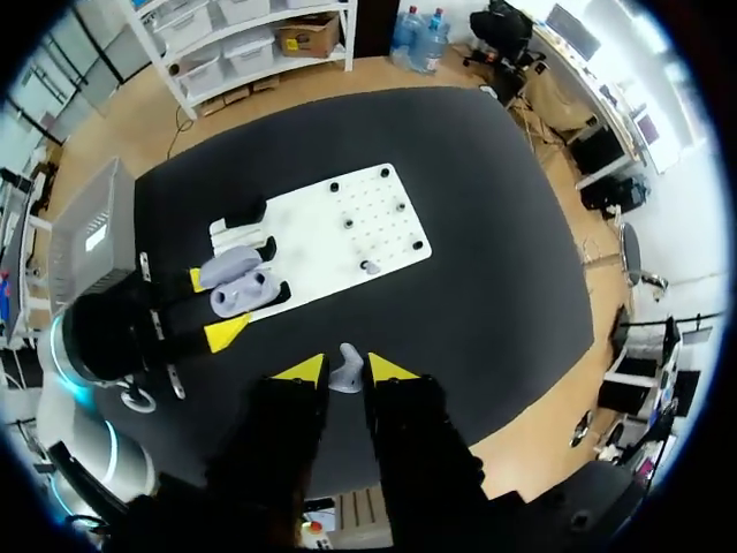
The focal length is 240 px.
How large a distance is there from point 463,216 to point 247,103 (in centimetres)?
160.8

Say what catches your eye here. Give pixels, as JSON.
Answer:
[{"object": "little lavender earbud", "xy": [347, 373]}]

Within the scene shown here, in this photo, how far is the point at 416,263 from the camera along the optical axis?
0.337 m

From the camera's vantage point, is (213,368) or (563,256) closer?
(213,368)

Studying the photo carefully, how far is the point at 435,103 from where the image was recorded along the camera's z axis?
1.296 feet

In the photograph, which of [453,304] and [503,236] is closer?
[453,304]

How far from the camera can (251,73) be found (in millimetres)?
1072

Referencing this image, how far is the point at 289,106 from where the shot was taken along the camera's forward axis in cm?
123.7

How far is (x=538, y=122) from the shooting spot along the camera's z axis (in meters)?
1.373

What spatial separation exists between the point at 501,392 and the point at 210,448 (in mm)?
497

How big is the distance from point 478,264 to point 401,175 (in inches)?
7.23

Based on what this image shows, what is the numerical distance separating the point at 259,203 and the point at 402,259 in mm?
208

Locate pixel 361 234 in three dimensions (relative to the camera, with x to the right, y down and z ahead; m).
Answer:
(0.009, -0.047, 0.333)

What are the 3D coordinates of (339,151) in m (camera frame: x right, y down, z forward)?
(-0.024, -0.188, 0.359)

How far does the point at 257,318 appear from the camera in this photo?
306 millimetres

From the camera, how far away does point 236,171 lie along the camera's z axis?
34.4 centimetres

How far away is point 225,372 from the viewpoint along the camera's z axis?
0.293 meters

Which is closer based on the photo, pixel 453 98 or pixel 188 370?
pixel 188 370
